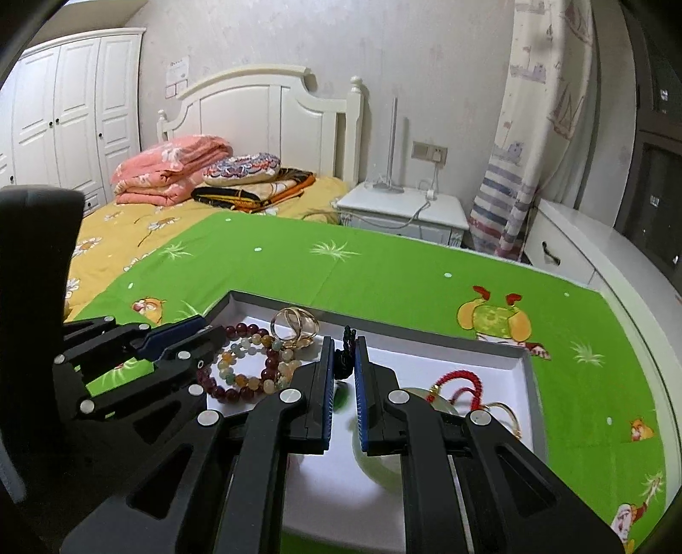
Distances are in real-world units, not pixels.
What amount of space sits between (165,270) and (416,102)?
1.255m

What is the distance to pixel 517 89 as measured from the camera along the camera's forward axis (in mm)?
639

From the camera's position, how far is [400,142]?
3.807 ft

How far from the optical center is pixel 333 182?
121.9cm

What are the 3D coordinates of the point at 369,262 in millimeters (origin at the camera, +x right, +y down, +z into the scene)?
(36, -26, 359)

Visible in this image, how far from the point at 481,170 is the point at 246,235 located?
1.201 meters

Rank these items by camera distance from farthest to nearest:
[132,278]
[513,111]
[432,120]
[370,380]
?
[432,120] → [513,111] → [132,278] → [370,380]

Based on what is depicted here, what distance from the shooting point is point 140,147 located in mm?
1595

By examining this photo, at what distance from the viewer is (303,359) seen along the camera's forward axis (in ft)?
0.720

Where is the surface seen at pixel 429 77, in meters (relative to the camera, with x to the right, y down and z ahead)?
(0.406, -0.969, 0.921)

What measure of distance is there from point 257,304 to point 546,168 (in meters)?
0.873

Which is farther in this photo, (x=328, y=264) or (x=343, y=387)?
(x=328, y=264)

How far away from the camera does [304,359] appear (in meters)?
0.220

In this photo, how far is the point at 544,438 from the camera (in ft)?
0.400

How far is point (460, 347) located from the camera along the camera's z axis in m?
0.209

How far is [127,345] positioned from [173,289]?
0.199 meters

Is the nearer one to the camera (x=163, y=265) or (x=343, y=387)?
(x=343, y=387)

